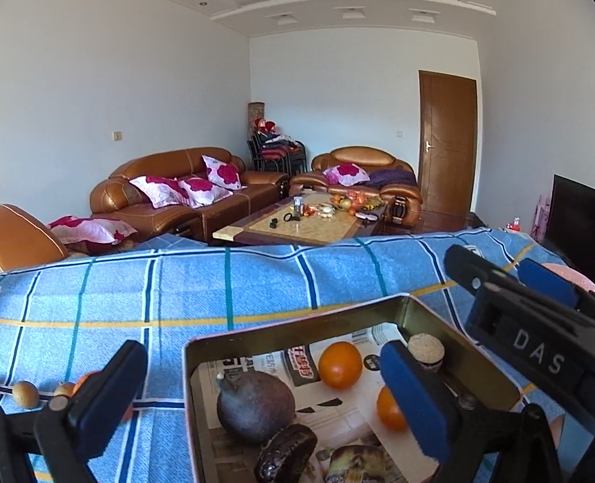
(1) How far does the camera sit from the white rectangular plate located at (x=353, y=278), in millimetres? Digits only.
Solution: No white rectangular plate visible
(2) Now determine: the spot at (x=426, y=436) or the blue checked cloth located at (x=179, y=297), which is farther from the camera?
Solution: blue checked cloth located at (x=179, y=297)
